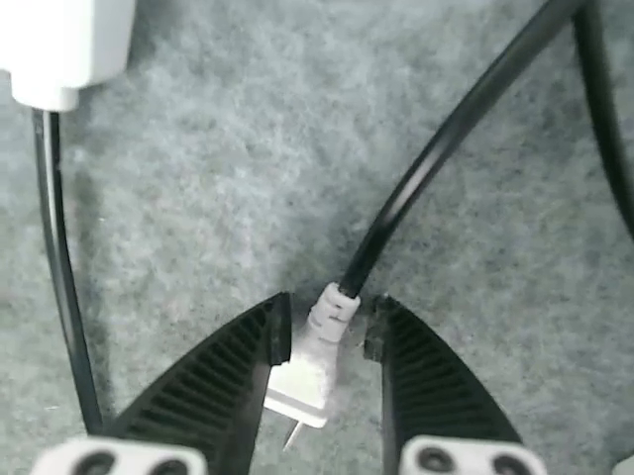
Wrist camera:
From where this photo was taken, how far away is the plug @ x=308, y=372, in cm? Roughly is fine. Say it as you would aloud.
Thirteen centimetres
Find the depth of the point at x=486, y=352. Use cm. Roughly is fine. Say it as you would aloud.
Thirteen centimetres
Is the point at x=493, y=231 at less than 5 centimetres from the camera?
No
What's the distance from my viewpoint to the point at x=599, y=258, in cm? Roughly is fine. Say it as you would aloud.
Twelve centimetres
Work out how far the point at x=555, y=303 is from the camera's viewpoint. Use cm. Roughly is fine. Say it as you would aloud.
Thirteen centimetres
